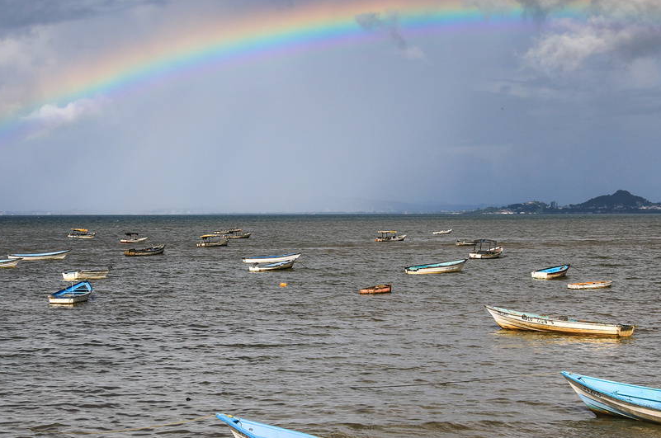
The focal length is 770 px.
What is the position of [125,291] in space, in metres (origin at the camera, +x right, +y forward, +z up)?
(-13.28, 49.30, -4.73)

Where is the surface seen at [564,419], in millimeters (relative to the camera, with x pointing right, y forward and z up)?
(5737, 18873, -4933)

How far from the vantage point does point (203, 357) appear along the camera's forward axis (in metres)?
27.1

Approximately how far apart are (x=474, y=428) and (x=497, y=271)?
1780 inches

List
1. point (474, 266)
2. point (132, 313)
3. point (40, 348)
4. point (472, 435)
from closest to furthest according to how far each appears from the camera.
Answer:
point (472, 435)
point (40, 348)
point (132, 313)
point (474, 266)

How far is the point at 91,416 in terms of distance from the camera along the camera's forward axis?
19.1 m

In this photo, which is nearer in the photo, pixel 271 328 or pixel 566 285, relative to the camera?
pixel 271 328

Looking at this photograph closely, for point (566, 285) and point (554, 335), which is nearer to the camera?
point (554, 335)

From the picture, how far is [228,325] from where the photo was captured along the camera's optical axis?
34849 millimetres

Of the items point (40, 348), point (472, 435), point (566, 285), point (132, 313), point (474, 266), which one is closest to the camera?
point (472, 435)

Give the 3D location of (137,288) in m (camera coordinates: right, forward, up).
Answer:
(-12.99, 51.16, -4.68)

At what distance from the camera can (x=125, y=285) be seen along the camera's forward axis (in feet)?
173

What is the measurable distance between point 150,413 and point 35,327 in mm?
17683

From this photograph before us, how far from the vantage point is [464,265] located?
220 feet

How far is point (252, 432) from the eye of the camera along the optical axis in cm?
1396

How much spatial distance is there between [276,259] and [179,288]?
13.3 m

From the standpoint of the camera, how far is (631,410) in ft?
59.1

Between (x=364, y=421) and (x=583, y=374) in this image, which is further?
(x=583, y=374)

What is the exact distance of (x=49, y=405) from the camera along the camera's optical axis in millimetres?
20267

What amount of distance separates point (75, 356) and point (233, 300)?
683 inches

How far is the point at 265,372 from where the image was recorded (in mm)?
24441

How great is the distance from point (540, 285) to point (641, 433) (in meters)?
34.1

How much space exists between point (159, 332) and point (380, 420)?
1648 cm
